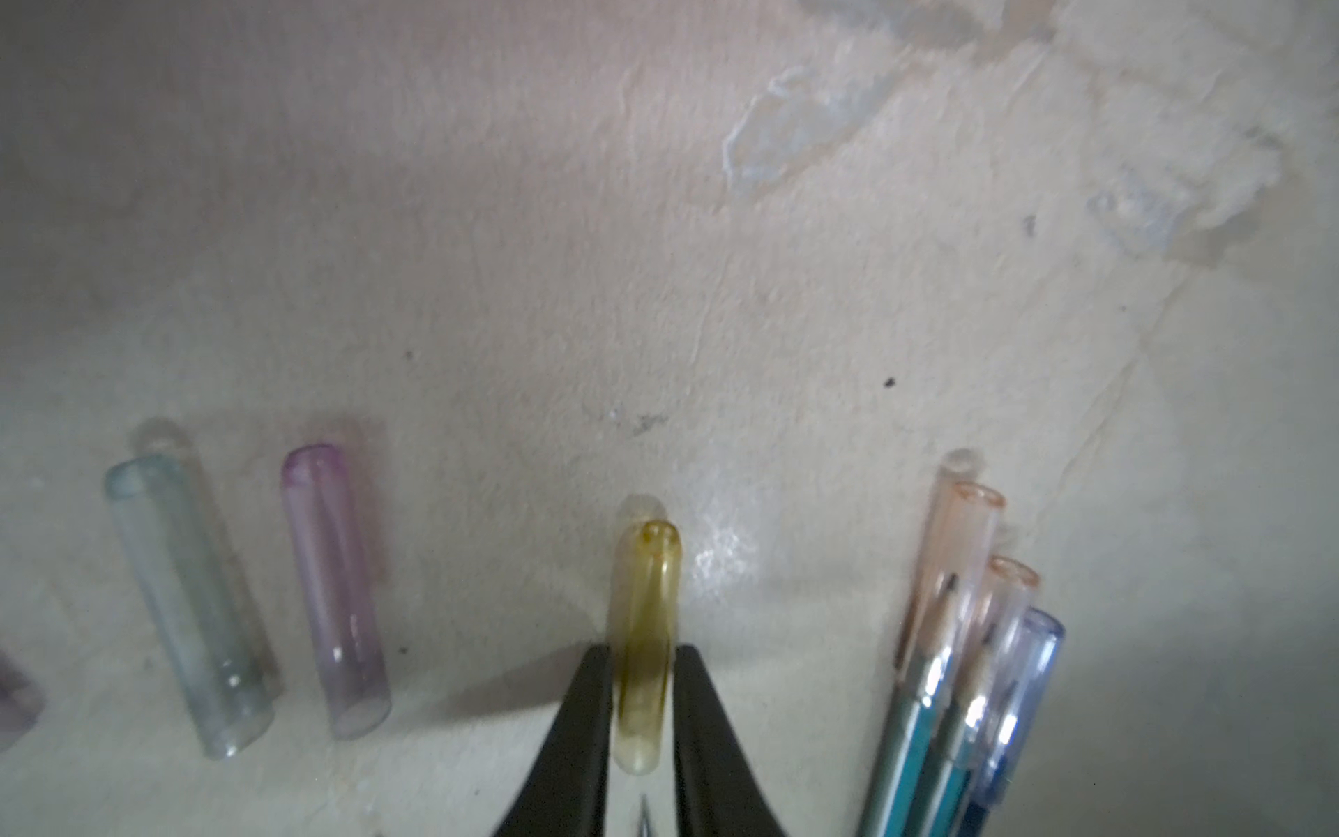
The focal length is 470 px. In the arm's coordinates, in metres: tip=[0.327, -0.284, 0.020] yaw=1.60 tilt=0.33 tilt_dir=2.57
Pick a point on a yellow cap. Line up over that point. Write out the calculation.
Yellow cap: at (644, 579)
Spot straight below the gripper: (648, 670)
Offset right in the image ≈ 0.000 m
Offset up in the image ≈ 0.021 m
Image right, in the arm's axes = (cos(yaw), sin(yaw)) = (cos(1.60), sin(1.60)) = (-0.029, 1.000)
Image up, in the arm's axes = (-sin(yaw), cos(yaw)) = (-1.000, -0.029)
Move = offset right · image right + offset up · image up = 0.000 · (-0.029, 1.000) + 0.021 · (-1.000, -0.029) = (-0.021, -0.001) m
New position = tip + move = (0.327, -0.284) + (-0.021, -0.001) = (0.306, -0.285) m
Length of the move = √((-0.021)² + (-0.001)²) = 0.021 m
Lined up to begin with (within 0.02 m)? 0.021 ≥ 0.02, so no
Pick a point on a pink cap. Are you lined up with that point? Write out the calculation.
Pink cap: at (335, 588)
Spot straight below the gripper: (648, 670)
Offset right in the image ≈ -0.053 m
Offset up in the image ≈ 0.025 m
Image right, in the arm's axes = (cos(yaw), sin(yaw)) = (cos(1.60), sin(1.60)) = (-0.029, 1.000)
Image up, in the arm's axes = (-sin(yaw), cos(yaw)) = (-1.000, -0.029)
Move = offset right · image right + offset up · image up = -0.053 · (-0.029, 1.000) + 0.025 · (-1.000, -0.029) = (-0.023, -0.054) m
New position = tip + move = (0.327, -0.284) + (-0.023, -0.054) = (0.304, -0.338) m
Length of the move = √((-0.023)² + (-0.054)²) = 0.059 m
Lined up (within 0.02 m)? 0.059 ≥ 0.02, so no
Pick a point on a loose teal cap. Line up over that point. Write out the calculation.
Loose teal cap: at (187, 608)
Spot straight below the gripper: (648, 670)
Offset right in the image ≈ -0.078 m
Offset up in the image ≈ 0.021 m
Image right, in the arm's axes = (cos(yaw), sin(yaw)) = (cos(1.60), sin(1.60)) = (-0.029, 1.000)
Image up, in the arm's axes = (-sin(yaw), cos(yaw)) = (-1.000, -0.029)
Move = offset right · image right + offset up · image up = -0.078 · (-0.029, 1.000) + 0.021 · (-1.000, -0.029) = (-0.019, -0.079) m
New position = tip + move = (0.327, -0.284) + (-0.019, -0.079) = (0.308, -0.363) m
Length of the move = √((-0.019)² + (-0.079)²) = 0.081 m
Lined up to begin with (within 0.02 m)? 0.081 ≥ 0.02, so no
